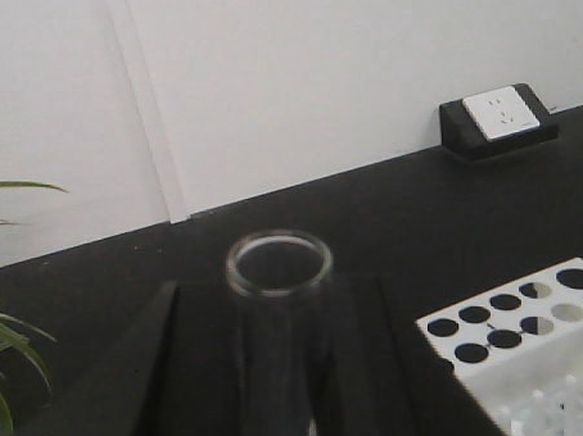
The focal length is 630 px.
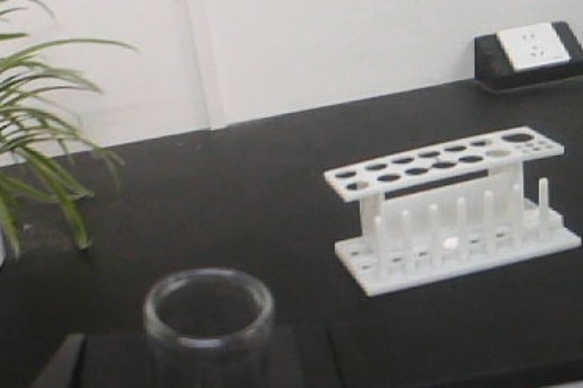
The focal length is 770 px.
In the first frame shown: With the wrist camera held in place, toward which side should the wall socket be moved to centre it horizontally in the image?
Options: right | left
left
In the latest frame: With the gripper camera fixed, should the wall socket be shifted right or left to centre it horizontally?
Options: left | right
left
